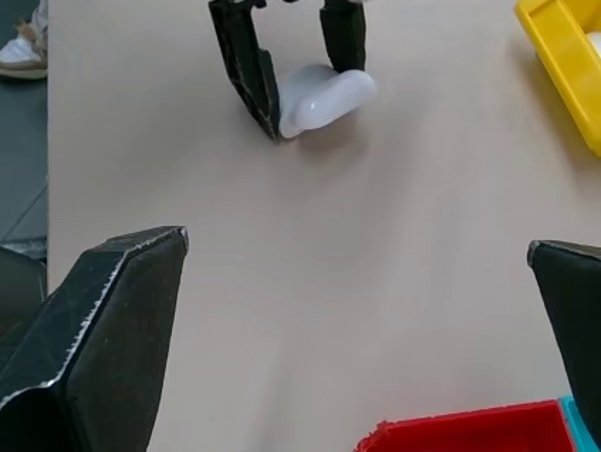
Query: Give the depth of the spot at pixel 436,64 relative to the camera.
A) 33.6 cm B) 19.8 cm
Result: A
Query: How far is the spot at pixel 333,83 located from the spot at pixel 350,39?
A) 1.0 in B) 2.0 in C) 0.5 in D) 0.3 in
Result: A
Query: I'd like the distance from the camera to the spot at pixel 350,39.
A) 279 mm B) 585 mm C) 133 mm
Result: A
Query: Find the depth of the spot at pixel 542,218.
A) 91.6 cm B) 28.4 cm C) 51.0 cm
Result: B
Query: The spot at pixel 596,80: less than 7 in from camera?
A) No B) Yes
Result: A
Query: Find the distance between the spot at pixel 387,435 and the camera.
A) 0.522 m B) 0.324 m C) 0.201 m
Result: C
